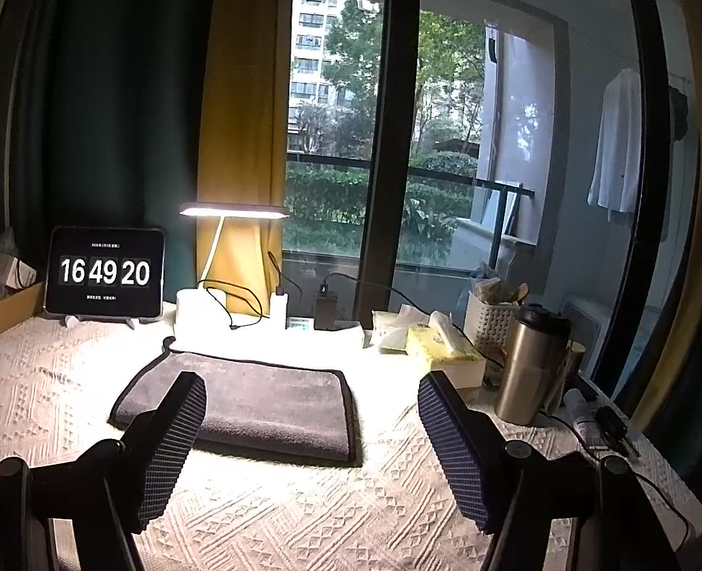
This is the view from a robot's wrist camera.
(1) Which one is less deep in the scene, the surface at 276,564 or the surface at 462,262?
Solution: the surface at 276,564
(2) For the log: distance between the surface at 522,169 and the surface at 276,564?
Solution: 8.8 feet
(3) Distance, the surface at 473,18 to the surface at 462,262?
Solution: 5.8 feet
(4) The surface at 329,38: more than 2 feet from the lens or not?
Solution: yes
(5) I want to know how far the surface at 436,220 is from the surface at 329,38.
Solution: 6.6 feet
(6) So how far away from us is the surface at 436,220 in this picture?
Solution: 8.7 feet
(7) Give me the range from the camera to the surface at 473,18.
Solution: 5.9 feet
